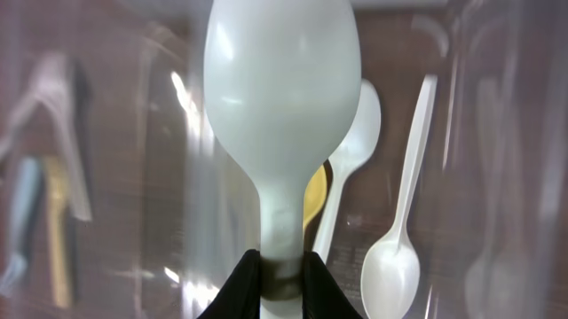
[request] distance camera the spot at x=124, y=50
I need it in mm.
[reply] around 260 mm
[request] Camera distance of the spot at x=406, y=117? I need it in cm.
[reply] around 19.7 cm
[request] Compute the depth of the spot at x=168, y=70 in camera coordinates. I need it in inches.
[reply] around 9.8 in
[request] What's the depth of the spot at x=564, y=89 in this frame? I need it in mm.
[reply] around 173 mm
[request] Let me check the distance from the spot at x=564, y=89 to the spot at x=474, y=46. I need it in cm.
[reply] around 5.7 cm
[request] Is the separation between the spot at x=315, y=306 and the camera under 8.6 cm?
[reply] yes
